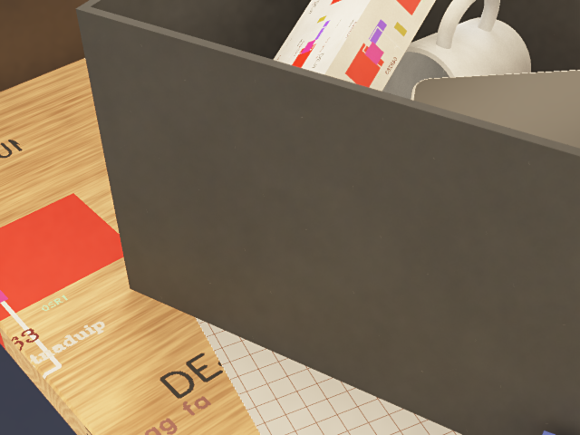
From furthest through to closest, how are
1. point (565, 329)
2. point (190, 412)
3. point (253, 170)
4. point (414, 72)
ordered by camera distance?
1. point (414, 72)
2. point (190, 412)
3. point (253, 170)
4. point (565, 329)

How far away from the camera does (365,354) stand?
2.047 ft

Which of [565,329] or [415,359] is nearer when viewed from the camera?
[565,329]

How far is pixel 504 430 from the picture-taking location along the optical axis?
0.593 m

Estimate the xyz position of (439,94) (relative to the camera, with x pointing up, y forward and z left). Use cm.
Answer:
(7.2, 60.3, -8.8)

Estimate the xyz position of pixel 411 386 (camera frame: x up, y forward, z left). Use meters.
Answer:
(-0.102, 0.617, -0.073)

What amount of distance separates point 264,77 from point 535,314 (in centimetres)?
18.7

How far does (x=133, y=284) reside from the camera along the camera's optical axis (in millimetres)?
724

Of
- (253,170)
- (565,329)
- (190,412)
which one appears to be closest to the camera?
(565,329)

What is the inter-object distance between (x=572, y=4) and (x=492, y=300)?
0.264 meters

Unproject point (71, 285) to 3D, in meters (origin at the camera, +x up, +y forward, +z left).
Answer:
(-0.049, 0.736, 0.157)

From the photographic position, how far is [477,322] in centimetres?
55.5

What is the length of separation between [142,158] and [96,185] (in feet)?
0.669

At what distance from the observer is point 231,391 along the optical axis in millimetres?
652

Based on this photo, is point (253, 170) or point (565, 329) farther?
point (253, 170)

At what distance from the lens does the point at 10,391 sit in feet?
3.730

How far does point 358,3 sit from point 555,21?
0.571ft

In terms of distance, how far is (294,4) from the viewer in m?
0.791

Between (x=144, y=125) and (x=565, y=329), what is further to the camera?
(x=144, y=125)

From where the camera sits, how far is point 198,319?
70.3 cm

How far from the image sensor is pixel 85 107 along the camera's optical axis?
921mm

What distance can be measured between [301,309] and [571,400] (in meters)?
0.172

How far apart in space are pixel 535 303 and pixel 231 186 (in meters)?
0.189
